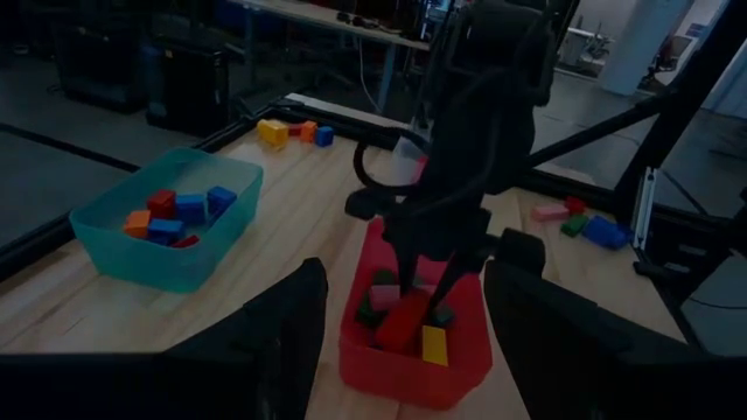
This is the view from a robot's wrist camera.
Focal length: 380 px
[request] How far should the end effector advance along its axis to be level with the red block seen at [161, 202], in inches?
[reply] approximately 12.7 in
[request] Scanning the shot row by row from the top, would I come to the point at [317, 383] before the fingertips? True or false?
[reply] false
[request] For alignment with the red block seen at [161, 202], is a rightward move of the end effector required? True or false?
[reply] false
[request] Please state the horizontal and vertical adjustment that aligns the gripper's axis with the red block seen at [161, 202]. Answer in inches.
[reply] left by 10.4 in, down by 3.3 in
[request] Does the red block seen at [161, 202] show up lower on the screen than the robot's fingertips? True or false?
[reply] false
